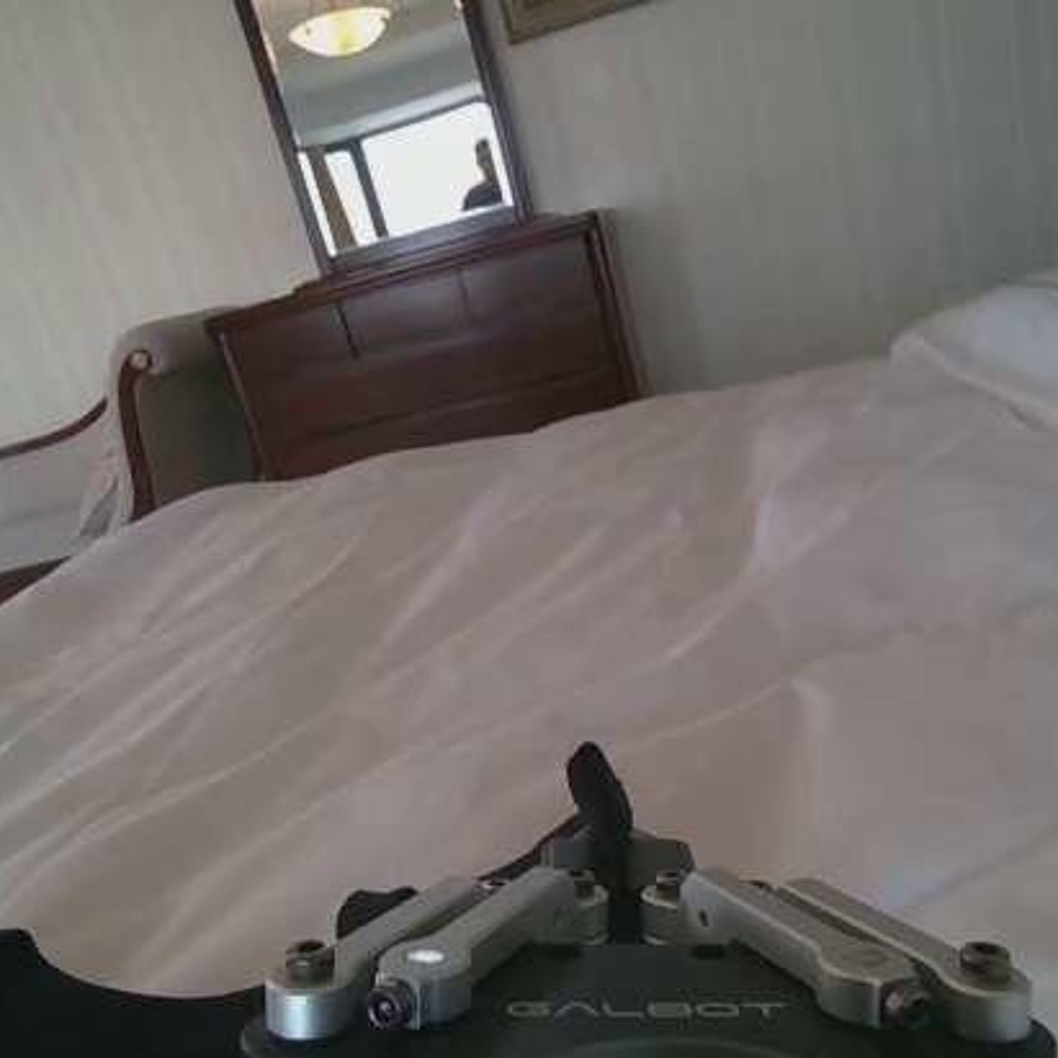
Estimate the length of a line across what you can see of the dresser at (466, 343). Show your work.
True size ≈ 112.2 cm
Edge pixels: (244, 406), (616, 301)
Apparent size = sqrt((616 - 244)^2 + (406 - 301)^2) = 387 px
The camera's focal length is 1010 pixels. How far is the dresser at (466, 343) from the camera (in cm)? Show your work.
Distance from the camera = focal length * true size / apparent size = 1010 * 112.2 / 387 = 292.8 cm
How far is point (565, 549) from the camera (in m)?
0.809
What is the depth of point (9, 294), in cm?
337.9
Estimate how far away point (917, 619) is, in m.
0.531
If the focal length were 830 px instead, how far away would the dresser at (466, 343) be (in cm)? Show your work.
Distance from the camera = focal length * true size / apparent size = 830 * 112.2 / 387 = 240.6 cm
